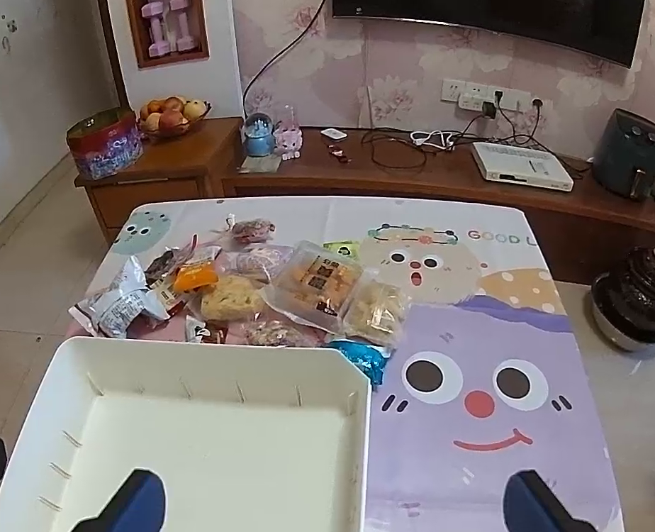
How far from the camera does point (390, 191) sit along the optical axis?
53.04 inches

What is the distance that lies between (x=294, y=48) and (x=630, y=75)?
4.202 feet

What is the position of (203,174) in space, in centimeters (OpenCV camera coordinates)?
(-36.8, -28.2, 124.8)

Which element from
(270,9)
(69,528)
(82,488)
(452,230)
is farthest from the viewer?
(270,9)

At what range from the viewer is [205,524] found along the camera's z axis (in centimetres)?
32.2

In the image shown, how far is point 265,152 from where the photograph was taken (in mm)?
1478

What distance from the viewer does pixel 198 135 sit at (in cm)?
140.2

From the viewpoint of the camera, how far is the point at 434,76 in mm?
1467

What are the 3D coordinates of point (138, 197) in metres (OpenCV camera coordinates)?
(-0.606, -0.242, 1.307)

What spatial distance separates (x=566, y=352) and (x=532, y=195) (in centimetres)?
98.6

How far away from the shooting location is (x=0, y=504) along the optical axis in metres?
0.251

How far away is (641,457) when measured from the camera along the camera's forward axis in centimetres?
95.3

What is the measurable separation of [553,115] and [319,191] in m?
0.975

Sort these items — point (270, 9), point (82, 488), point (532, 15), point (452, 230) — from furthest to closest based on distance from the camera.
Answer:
point (270, 9) → point (532, 15) → point (452, 230) → point (82, 488)

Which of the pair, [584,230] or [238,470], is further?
[584,230]

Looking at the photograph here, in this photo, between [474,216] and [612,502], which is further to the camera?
[474,216]

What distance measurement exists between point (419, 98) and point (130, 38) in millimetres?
1088

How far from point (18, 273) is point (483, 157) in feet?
6.704

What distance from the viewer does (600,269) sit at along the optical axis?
4.649 feet

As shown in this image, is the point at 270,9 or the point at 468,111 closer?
the point at 270,9

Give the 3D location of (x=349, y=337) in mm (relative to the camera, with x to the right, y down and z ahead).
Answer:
(23, 77, 459)

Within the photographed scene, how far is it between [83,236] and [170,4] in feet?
3.739

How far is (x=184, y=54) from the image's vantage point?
1399 mm
